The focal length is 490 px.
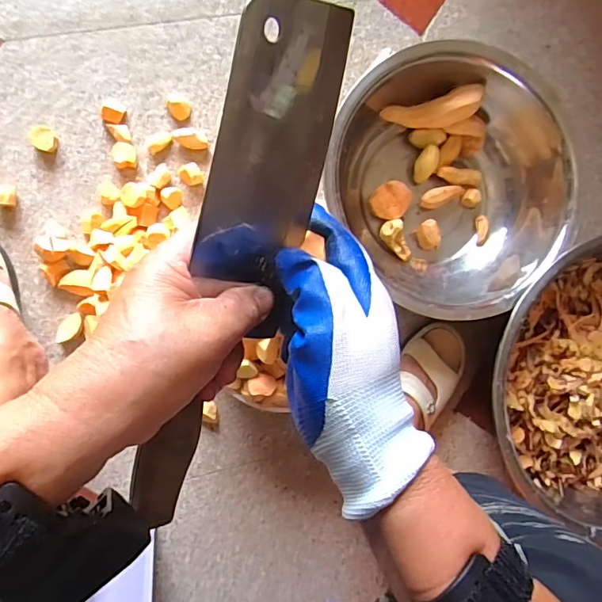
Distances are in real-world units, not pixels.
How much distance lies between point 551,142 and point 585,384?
33.5cm

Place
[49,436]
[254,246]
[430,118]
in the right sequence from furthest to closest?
[430,118] → [254,246] → [49,436]

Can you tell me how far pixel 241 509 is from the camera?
2.245ft

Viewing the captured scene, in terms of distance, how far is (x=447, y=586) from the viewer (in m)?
0.208

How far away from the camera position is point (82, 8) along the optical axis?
0.644 m

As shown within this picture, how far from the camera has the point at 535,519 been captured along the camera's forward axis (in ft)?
1.078

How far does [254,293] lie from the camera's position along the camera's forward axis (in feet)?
0.845

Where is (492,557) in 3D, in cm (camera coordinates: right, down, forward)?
(8.5, 11.4, 21.6)

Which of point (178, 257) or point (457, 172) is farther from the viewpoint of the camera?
point (457, 172)

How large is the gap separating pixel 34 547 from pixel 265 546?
0.572 metres

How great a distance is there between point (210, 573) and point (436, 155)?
2.182 ft

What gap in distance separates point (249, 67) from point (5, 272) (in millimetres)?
517

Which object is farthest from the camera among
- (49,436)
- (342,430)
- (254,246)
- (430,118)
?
(430,118)

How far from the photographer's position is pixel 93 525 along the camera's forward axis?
0.714 feet

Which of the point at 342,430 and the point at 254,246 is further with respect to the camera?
the point at 254,246

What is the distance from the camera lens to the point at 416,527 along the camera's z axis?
0.713 feet

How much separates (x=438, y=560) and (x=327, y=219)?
0.178 m

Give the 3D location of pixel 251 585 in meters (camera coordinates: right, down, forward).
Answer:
(-0.070, 0.402, 0.687)

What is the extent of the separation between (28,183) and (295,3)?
1.790 ft

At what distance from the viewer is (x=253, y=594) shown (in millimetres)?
689

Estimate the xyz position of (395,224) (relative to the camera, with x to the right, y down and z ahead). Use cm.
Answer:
(13.4, -10.8, 68.7)

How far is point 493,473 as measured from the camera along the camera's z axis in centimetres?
74.7

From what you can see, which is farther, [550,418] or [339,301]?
[550,418]
